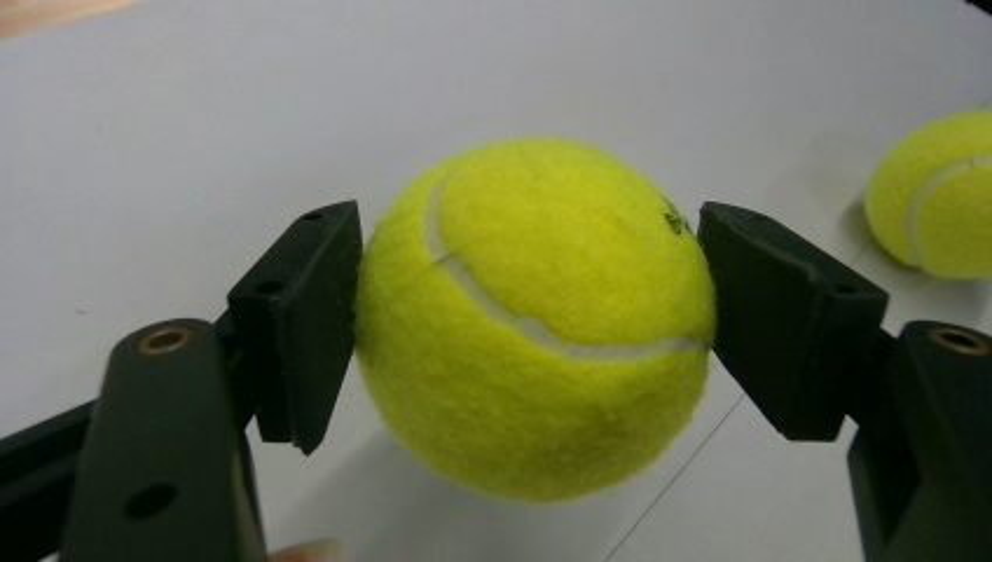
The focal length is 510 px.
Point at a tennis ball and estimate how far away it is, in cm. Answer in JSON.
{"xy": [927, 197], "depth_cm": 19.4}
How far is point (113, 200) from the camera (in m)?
0.182
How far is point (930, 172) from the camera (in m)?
0.192
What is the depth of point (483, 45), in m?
0.257
